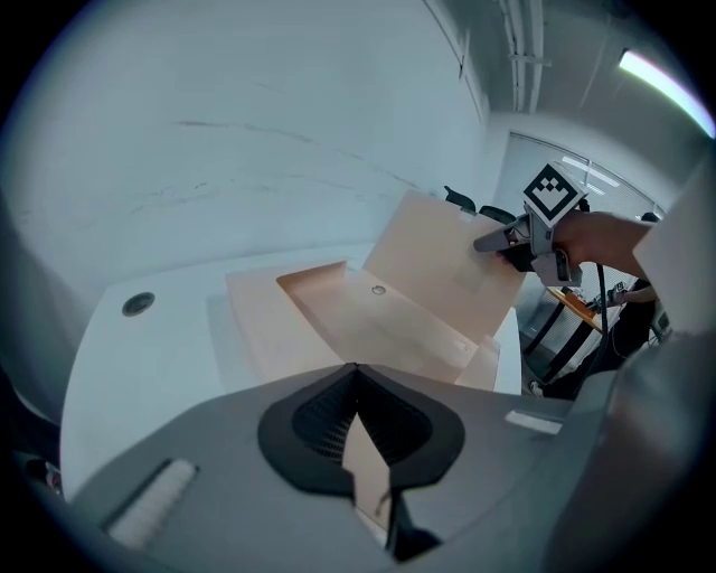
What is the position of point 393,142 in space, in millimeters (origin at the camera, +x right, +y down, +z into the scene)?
(145, -563, 557)

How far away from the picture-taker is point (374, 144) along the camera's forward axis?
505 millimetres

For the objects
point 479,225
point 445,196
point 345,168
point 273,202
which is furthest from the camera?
point 445,196

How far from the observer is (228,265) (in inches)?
12.91

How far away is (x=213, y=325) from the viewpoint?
195mm

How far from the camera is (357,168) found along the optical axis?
1.683 ft

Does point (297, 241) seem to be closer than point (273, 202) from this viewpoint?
No

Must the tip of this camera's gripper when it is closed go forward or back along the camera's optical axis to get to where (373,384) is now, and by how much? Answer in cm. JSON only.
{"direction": "back", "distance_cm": 2.6}

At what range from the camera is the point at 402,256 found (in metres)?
0.348

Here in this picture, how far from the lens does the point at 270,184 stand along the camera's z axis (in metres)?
0.354

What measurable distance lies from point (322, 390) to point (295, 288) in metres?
0.242

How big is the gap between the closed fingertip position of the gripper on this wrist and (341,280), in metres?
0.262

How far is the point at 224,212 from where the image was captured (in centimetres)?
30.8

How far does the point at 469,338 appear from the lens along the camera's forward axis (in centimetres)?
27.8

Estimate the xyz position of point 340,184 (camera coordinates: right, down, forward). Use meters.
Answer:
(-0.054, -0.318, 0.500)

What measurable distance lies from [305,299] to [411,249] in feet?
0.759

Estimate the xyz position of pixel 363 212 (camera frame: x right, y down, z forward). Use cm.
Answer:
(2.3, -27.6, 63.3)

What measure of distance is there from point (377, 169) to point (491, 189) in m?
2.090

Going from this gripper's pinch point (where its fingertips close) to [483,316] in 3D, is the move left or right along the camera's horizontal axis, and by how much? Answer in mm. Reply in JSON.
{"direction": "right", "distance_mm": 228}

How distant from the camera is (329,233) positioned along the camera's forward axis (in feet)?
1.854

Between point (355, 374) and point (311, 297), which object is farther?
point (311, 297)

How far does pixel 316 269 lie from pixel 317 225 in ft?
0.903

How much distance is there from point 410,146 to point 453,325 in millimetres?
787

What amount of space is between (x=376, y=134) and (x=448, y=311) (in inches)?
24.54

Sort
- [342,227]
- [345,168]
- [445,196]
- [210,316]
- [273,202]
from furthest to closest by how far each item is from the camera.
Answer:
[445,196], [342,227], [345,168], [273,202], [210,316]

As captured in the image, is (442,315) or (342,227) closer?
(442,315)

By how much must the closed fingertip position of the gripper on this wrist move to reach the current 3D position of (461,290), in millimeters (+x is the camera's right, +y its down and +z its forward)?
(191, -38, 182)
